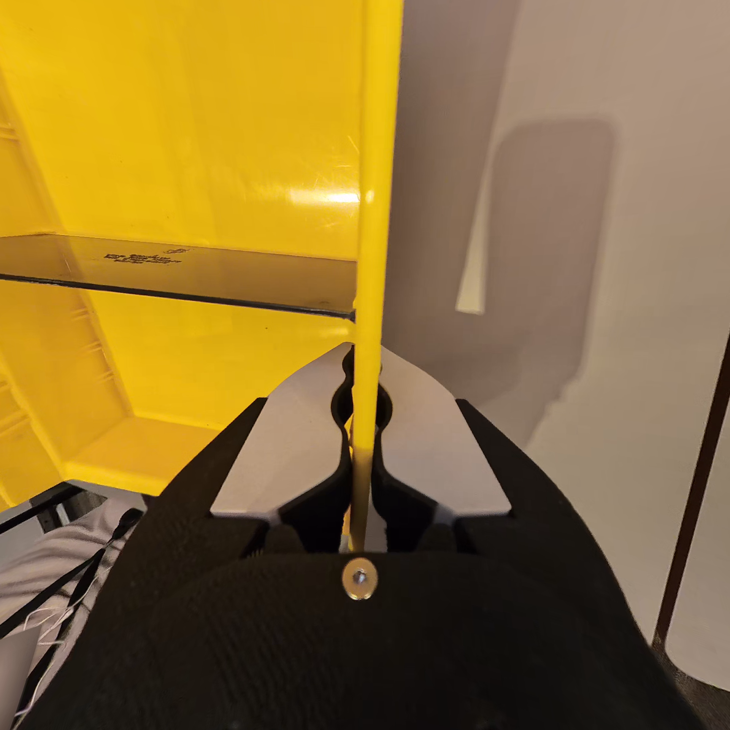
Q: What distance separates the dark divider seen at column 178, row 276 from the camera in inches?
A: 4.8 in.
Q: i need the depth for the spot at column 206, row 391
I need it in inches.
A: The camera is 7.9 in from the spot at column 206, row 391.
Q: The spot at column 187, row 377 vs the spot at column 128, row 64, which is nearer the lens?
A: It looks like the spot at column 128, row 64 is nearer.
